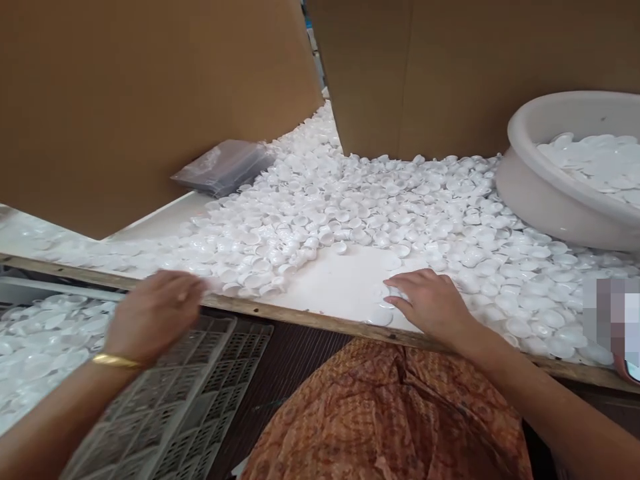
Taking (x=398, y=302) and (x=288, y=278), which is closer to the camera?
(x=398, y=302)

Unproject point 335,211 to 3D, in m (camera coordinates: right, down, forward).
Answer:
(0.030, -0.068, 0.376)

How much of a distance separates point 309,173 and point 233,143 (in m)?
0.199

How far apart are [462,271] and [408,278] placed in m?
0.084

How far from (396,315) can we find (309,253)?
180 millimetres

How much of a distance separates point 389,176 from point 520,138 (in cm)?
21.6

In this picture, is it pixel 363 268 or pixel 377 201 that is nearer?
pixel 363 268

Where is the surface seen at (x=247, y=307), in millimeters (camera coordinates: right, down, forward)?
(-96, 123, 314)

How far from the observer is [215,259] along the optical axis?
378 millimetres

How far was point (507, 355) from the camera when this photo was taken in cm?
18.3

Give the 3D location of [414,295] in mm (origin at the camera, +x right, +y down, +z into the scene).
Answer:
(124, 97, 261)

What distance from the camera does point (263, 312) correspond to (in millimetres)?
305

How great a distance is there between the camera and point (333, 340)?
30.40 inches

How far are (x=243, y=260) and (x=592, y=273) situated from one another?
49.9 centimetres

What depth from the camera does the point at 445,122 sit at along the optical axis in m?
0.385

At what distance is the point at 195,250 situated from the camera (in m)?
0.391

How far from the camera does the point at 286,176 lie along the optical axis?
0.452 m

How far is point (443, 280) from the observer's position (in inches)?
10.61

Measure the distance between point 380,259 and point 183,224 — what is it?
1.199 feet

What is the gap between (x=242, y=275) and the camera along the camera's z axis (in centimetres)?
35.1
